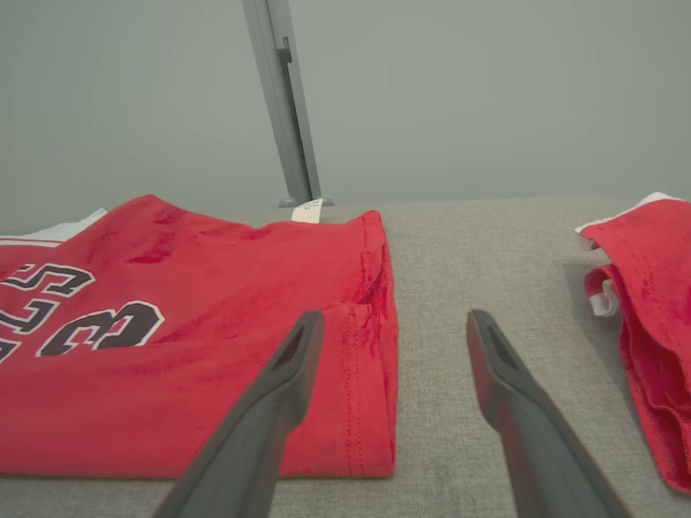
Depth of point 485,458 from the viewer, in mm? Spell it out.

One hundred thirty-nine millimetres.

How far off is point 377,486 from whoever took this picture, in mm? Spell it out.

One hundred thirty-seven millimetres.

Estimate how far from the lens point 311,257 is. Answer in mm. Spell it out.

Two hundred sixty-nine millimetres.

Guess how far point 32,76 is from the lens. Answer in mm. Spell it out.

Six hundred fifty-one millimetres.

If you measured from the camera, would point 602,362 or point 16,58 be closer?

Point 602,362.

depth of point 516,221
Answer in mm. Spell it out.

Three hundred fifteen millimetres.

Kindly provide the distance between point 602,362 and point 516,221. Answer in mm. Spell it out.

One hundred seventy-one millimetres.

